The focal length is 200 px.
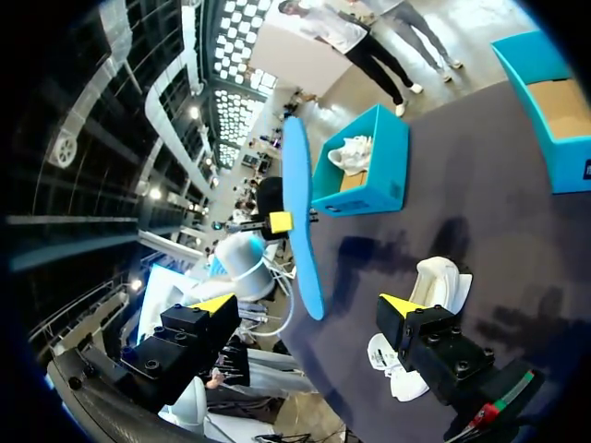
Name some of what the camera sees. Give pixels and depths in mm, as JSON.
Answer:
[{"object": "shoe", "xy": [430, 292], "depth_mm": 286}, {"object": "insole", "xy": [301, 211], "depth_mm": 213}]

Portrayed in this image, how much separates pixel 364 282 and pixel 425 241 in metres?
0.218

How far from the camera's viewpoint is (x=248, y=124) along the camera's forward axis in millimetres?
6725

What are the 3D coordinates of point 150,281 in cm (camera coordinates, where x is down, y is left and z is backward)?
(52.4, 152.7, -137.3)

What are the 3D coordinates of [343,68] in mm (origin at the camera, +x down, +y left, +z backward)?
(-4405, -985, -4020)

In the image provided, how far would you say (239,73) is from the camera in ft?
15.726

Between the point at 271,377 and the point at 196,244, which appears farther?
the point at 196,244

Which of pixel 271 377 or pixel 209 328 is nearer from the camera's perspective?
pixel 209 328

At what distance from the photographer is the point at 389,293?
436mm

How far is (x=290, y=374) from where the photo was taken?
1.349 meters

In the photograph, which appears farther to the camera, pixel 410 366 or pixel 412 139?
pixel 412 139

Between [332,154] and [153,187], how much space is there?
7067mm

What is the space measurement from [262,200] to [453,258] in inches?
15.39

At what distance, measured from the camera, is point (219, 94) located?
5598mm

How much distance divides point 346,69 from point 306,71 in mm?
1195

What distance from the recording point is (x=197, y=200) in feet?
22.285

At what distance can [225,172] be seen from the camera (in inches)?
273.33

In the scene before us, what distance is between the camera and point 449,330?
0.060 metres
